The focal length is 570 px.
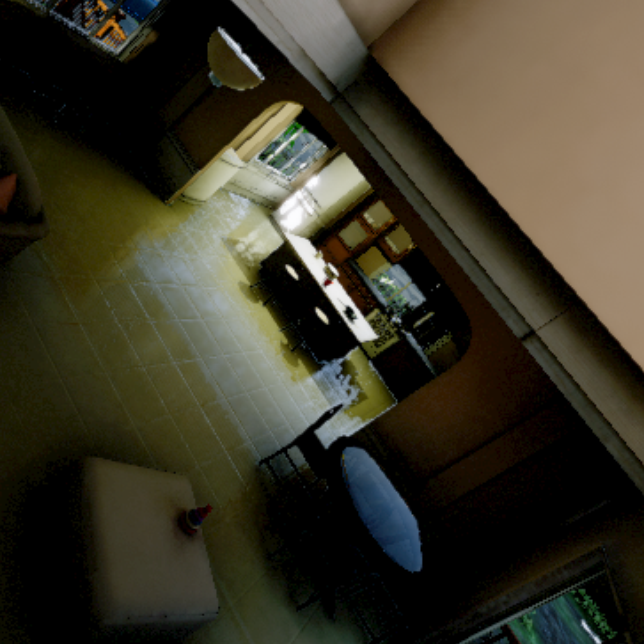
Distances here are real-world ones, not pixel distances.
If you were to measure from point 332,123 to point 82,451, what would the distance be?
4.90m

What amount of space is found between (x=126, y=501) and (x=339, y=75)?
2.79 m

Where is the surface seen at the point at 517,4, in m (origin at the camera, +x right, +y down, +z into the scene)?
(0.57, -0.94, 1.65)

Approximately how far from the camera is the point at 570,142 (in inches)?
63.7

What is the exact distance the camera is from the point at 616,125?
158cm

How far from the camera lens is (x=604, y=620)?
14.5 m

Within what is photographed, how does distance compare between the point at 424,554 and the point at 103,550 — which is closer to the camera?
the point at 103,550

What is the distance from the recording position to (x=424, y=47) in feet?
5.70

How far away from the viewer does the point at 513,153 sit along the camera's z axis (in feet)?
5.46

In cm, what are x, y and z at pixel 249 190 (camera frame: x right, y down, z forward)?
(-151, -269, 1121)

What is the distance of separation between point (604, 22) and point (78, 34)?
7.03 meters

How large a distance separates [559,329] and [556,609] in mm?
12601

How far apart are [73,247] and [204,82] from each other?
3.51 m

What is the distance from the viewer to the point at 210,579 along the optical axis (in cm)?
367

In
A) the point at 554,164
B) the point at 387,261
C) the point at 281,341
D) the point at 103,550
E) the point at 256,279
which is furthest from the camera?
the point at 387,261

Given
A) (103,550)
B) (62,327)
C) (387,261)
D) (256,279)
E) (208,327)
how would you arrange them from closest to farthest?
(103,550)
(62,327)
(208,327)
(256,279)
(387,261)

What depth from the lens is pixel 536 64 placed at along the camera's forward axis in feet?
5.37

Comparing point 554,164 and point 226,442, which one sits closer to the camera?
point 554,164

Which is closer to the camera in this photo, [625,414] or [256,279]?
[625,414]

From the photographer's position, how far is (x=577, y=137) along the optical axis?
5.29ft

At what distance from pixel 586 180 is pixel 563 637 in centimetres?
1232

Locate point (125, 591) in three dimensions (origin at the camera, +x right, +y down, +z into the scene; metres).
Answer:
(-1.06, 1.42, 3.07)

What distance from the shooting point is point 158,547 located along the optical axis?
345cm
